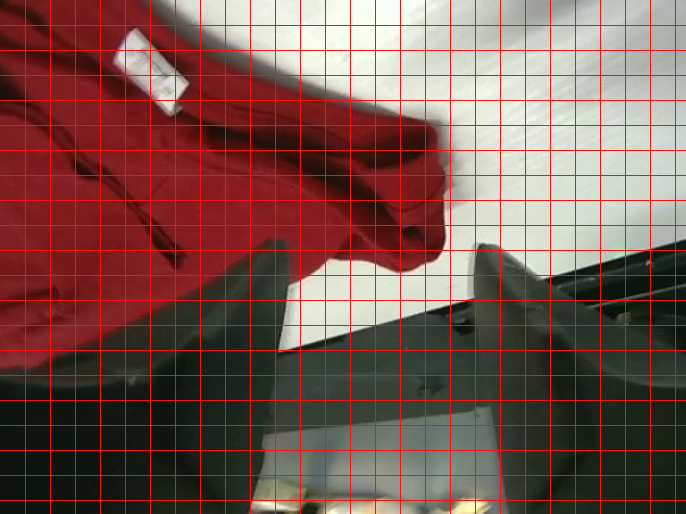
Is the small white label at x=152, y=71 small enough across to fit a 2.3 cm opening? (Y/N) Y
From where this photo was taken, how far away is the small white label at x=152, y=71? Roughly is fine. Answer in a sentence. Its depth is about 19 cm.
